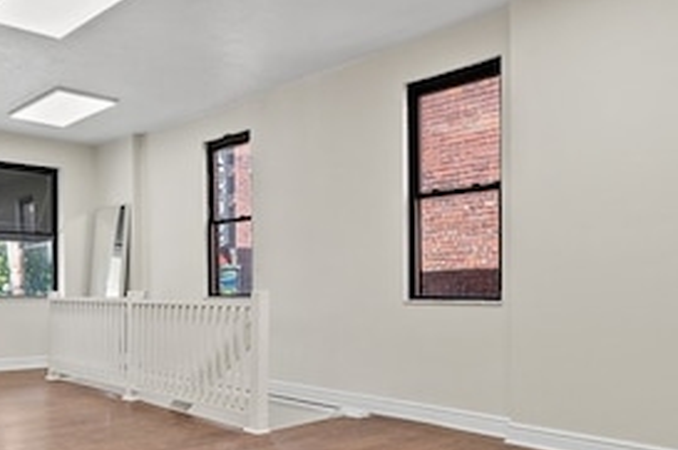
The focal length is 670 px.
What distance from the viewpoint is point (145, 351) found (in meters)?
5.38

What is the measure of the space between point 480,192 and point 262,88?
2.43m

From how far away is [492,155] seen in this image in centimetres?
461

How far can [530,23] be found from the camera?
4.20m

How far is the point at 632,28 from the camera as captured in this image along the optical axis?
12.4 feet

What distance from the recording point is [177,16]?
4379 mm

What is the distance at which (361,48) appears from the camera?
5.14 m

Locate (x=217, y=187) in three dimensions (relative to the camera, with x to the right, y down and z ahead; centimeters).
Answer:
(-128, -37, 685)

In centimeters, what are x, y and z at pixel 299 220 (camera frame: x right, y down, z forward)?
(-37, -3, 578)

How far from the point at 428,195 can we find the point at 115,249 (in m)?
4.39

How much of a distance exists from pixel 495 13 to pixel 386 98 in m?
0.99

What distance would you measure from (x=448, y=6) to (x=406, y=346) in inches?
90.7

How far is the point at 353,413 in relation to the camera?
16.0ft

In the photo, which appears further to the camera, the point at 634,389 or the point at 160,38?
the point at 160,38

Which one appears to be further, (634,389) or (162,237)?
(162,237)

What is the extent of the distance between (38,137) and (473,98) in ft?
17.4

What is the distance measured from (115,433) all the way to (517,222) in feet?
9.36

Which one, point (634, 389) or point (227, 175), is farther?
point (227, 175)

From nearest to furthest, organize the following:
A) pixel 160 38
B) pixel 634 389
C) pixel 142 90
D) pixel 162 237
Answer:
pixel 634 389, pixel 160 38, pixel 142 90, pixel 162 237

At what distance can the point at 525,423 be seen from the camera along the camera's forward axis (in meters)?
3.99

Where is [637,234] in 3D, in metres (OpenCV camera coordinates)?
(1.54, 0.07, 3.67)

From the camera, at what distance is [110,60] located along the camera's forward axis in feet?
16.9

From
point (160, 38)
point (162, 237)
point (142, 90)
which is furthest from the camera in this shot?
point (162, 237)
